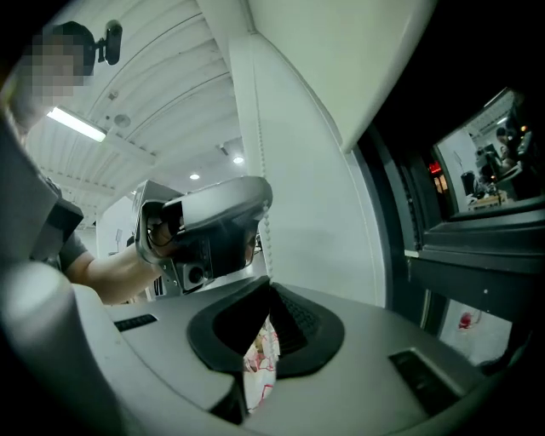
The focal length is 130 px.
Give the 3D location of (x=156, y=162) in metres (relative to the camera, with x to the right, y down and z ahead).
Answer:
(-1.929, -0.917, 1.657)

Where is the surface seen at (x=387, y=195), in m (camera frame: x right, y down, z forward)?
(0.231, -0.041, 0.201)

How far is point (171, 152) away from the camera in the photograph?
161.9 cm

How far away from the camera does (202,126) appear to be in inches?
57.71

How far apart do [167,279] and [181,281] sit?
22mm

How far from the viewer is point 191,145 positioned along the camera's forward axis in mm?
1596

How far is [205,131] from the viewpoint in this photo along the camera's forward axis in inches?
60.36

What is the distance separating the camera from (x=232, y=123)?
150.0cm

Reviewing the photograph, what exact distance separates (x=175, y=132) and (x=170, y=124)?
0.16 m

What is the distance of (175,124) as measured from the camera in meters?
1.28

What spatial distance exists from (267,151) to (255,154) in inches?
1.18

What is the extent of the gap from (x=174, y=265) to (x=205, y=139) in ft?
6.71

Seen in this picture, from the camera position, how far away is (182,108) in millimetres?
1094

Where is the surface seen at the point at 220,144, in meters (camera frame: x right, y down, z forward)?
(-0.700, -1.008, 1.597)

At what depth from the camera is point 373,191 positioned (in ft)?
0.71

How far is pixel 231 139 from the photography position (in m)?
1.58
